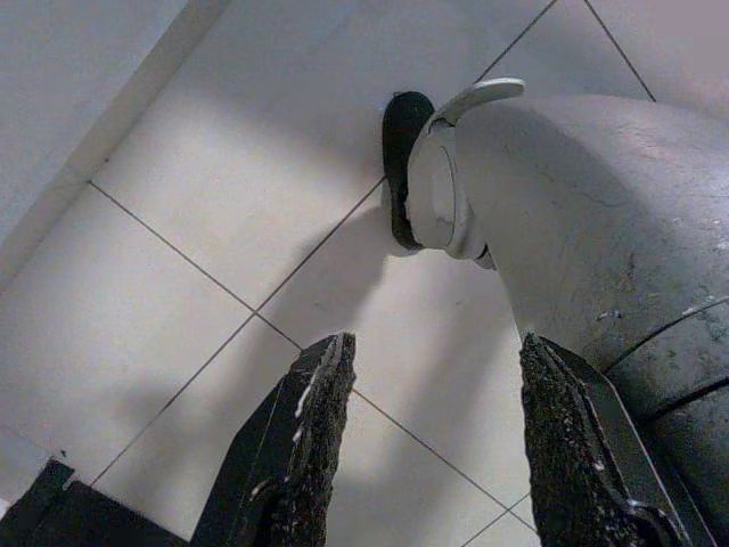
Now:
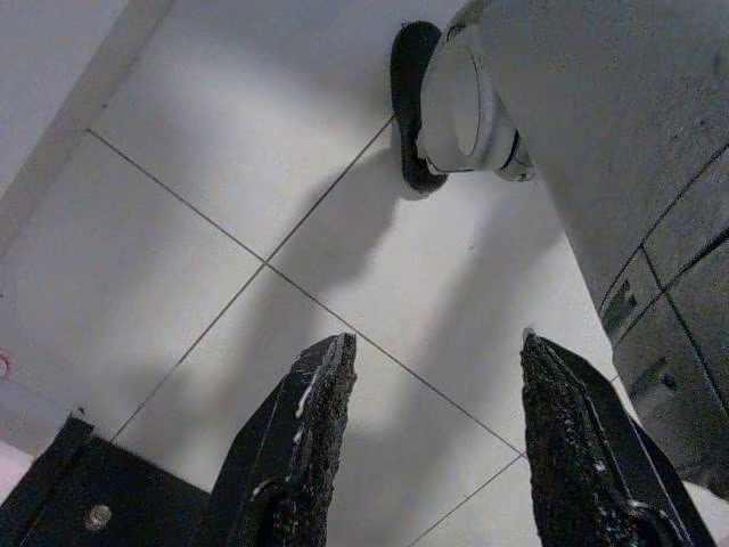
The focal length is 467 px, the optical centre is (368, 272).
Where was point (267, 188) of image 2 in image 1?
[259, 241]
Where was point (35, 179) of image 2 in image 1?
[34, 227]
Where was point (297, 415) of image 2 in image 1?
on the gripper
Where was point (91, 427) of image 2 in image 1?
[71, 471]
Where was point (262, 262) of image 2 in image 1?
[252, 312]
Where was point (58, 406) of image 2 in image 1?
[39, 448]
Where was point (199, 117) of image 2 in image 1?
[197, 172]
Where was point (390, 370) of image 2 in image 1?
[379, 423]
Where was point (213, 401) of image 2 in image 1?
[197, 448]
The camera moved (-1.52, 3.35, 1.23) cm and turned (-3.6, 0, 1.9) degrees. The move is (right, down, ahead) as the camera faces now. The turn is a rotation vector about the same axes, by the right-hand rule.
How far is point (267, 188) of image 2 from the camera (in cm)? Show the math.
In image 1: (259, 241)
Lens distortion: small
Corrected for the turn = (259, 241) rotated by (3.6, 0, -1.9) degrees = (257, 215)
Shift in y = 215 - 188 = 27 px
Pixels from centre = 215 - 272 = -57 px
Depth = (focal length · move down - pixels from centre · move ahead) / shift = (467 · 3.35 - (-57) · 1.23) / 27 = (1564.45 - (-70.11)) / 27 = 1634.56 / 27 = 60.5 cm
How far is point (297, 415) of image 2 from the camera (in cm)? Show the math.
In image 1: it moves with the camera, so can't triangulate
Depth ≈ 8.2 cm
